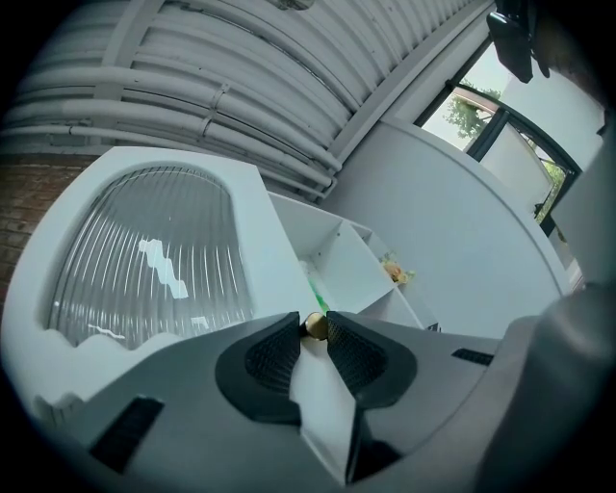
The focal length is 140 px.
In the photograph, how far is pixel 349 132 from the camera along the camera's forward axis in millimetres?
1161

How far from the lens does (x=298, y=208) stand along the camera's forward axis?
425 mm

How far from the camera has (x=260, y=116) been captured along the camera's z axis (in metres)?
0.61

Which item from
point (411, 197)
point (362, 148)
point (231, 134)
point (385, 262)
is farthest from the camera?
point (362, 148)

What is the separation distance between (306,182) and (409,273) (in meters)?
1.01

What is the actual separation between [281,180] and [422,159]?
1.06 m

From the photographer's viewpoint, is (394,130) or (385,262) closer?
(385,262)

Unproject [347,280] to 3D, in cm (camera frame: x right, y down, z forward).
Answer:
(14.9, 14.6, 53.5)

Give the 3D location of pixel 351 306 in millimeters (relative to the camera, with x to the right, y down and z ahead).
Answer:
(158, 237, 501)

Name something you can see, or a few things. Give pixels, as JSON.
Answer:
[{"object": "small brass knob", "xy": [315, 326]}]

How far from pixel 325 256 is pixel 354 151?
1201 millimetres

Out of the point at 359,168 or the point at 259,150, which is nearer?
the point at 259,150

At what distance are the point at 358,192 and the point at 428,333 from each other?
1300 mm

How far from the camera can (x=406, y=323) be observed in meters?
0.37

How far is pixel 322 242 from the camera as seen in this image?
62.4cm

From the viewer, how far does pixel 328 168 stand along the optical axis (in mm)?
1111

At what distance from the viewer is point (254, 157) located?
817mm

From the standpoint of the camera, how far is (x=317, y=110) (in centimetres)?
101.9
